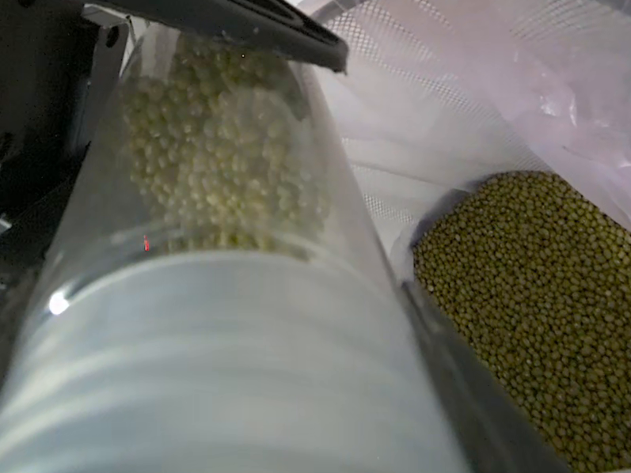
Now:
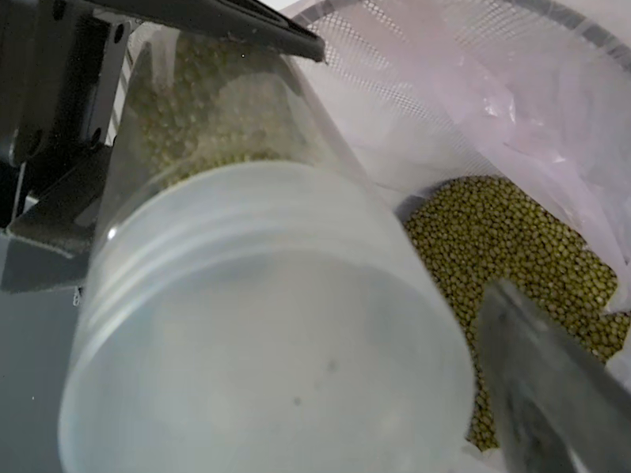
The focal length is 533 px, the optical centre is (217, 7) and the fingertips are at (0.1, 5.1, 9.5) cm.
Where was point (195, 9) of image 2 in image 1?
[185, 2]
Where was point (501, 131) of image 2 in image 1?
[559, 132]
